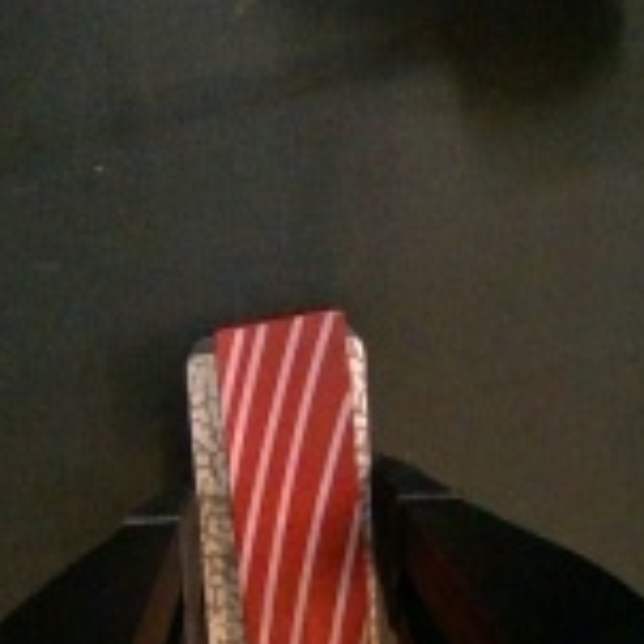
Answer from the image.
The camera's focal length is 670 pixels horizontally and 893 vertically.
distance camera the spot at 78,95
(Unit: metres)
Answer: 0.139 m.
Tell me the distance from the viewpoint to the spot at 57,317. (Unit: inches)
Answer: 5.6 in.
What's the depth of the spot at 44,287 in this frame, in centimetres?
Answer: 14.2 cm.
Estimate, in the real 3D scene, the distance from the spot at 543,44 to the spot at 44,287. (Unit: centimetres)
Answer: 11.6 cm.
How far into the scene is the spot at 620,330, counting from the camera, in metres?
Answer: 0.164 m.
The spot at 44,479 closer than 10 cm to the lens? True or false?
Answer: False.
